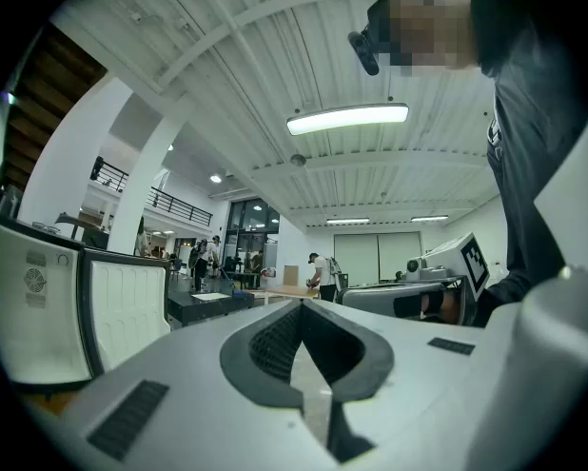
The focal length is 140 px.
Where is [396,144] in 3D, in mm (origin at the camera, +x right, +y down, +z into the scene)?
(1434, -1282, 1544)

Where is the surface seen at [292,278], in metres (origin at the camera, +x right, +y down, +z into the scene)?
(-0.059, 1.662, 5.461)

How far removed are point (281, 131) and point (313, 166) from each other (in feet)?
2.276

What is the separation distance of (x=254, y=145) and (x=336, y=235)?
13.958ft

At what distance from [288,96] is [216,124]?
3.324 feet

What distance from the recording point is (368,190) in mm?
2812

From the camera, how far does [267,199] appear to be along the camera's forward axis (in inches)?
119.97

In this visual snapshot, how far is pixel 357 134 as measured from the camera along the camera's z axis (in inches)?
60.59

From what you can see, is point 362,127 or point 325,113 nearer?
point 325,113

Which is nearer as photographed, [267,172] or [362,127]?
[362,127]

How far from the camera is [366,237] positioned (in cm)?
491.8

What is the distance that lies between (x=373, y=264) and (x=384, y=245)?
0.782m

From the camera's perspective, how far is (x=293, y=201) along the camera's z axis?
3.652 meters

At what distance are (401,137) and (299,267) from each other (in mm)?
4948

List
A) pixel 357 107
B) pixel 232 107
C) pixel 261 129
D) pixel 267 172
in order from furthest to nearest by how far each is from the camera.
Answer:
pixel 267 172, pixel 261 129, pixel 232 107, pixel 357 107

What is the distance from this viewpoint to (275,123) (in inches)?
58.67

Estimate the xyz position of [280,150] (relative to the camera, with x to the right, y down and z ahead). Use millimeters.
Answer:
(-214, -1273, 1967)

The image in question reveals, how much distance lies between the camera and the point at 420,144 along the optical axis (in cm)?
141.4

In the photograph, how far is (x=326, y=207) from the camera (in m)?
3.814

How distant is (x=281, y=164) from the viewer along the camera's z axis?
226.5cm

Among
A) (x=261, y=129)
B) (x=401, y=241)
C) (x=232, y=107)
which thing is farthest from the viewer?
(x=401, y=241)

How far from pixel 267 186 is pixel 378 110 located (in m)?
2.333

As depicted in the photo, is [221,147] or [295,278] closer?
[221,147]
